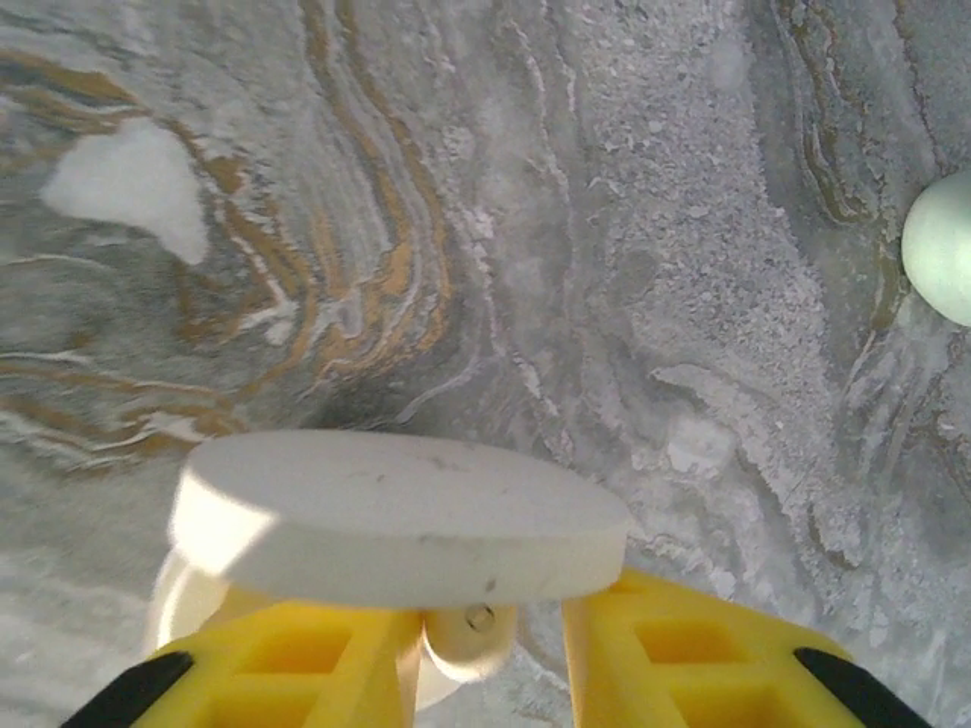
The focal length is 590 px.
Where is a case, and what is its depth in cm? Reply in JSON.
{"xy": [398, 524], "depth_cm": 6.0}
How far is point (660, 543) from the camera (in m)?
0.150
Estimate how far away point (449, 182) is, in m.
0.110
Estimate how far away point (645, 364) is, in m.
0.139
